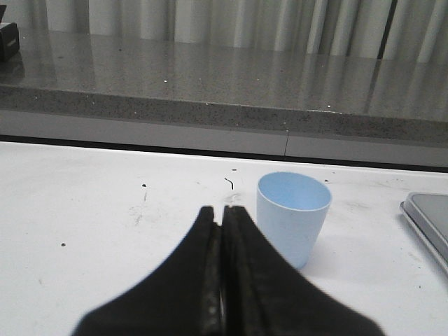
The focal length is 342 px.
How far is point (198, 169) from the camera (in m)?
0.55
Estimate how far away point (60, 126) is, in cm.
58.3
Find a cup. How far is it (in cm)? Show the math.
Location: (294, 216)
Opposite edges: (256, 203), (320, 229)
Size in the image = √((320 − 256)² + (229 − 203)²) = 69 px
Physical size ≈ 6.7 cm
Depth = focal length × physical size ÷ size in the image = 342 × 6.7 ÷ 69 = 33.2 cm
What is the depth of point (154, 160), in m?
0.56
